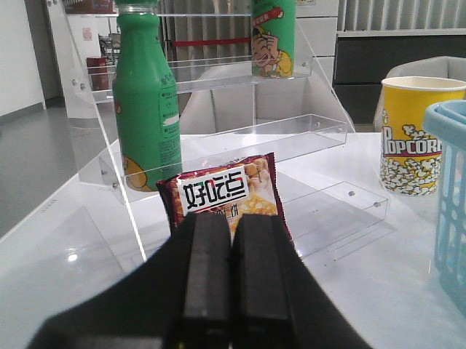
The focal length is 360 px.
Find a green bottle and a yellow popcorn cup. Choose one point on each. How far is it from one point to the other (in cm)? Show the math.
Green bottle: pixel (146, 102), depth ≈ 35.4 cm
Yellow popcorn cup: pixel (411, 139), depth ≈ 54.7 cm
Offset across the image ≈ 35.8 cm
Depth offset = 54.7 - 35.4 = 19.3 cm
Straight-line distance = sqrt(offset across the image^2 + depth offset^2) = sqrt(35.8^2 + 19.3^2) = 40.7 cm
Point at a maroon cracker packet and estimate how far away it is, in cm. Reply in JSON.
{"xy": [226, 192], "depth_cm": 37.6}
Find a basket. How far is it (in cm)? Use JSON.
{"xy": [451, 189], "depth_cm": 34.7}
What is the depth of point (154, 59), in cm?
35.6
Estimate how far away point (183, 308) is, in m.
0.07
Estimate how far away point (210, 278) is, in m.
0.08
